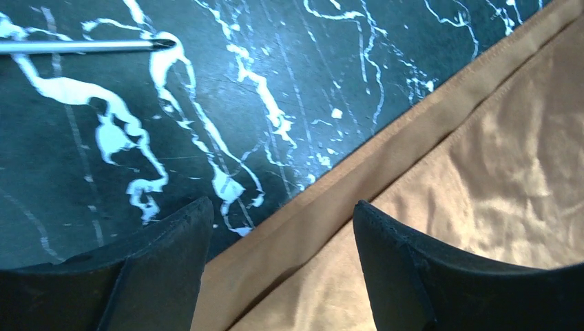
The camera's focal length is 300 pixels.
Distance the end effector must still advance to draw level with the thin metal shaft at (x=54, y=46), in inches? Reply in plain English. The gripper's remaining advance to be level with the thin metal shaft at (x=54, y=46) is 1.6 in.
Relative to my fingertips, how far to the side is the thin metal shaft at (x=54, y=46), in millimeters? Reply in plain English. The left/right displacement of the thin metal shaft at (x=54, y=46) relative to the tool tip is 99 mm to the left.
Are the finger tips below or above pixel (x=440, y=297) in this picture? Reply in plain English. The finger tips appear above pixel (x=440, y=297) in the picture.
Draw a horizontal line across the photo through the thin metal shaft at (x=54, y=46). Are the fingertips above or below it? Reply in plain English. In the photo, the fingertips are below the thin metal shaft at (x=54, y=46).
